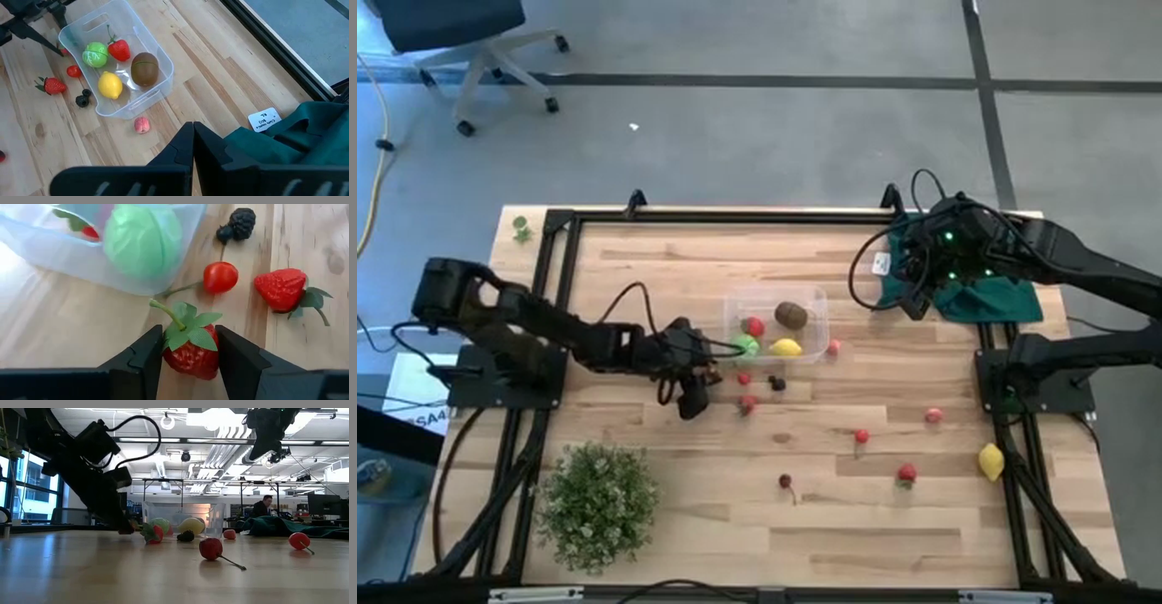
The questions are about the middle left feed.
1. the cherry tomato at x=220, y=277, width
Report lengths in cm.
2.4 cm
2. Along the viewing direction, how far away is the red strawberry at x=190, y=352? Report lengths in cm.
8.5 cm
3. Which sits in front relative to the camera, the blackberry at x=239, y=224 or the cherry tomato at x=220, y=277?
the cherry tomato
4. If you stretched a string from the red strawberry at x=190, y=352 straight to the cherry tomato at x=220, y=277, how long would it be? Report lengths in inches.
2.3 in
